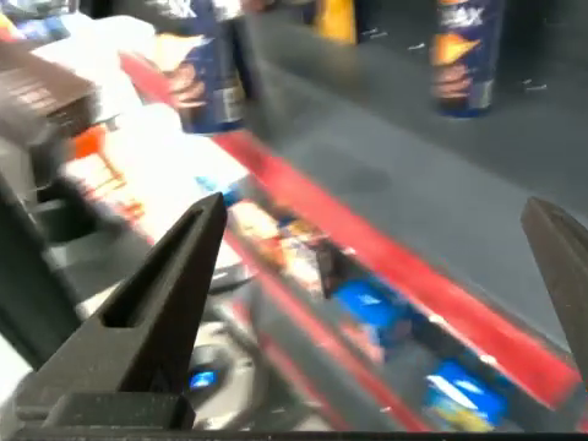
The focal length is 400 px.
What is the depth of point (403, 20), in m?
0.593
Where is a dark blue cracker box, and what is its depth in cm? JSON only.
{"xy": [463, 404], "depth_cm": 59.9}
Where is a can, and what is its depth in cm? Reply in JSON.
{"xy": [201, 79], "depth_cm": 39.2}
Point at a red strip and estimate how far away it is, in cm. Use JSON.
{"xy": [542, 374], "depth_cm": 30.6}
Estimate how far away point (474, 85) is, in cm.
45.2
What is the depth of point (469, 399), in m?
0.585
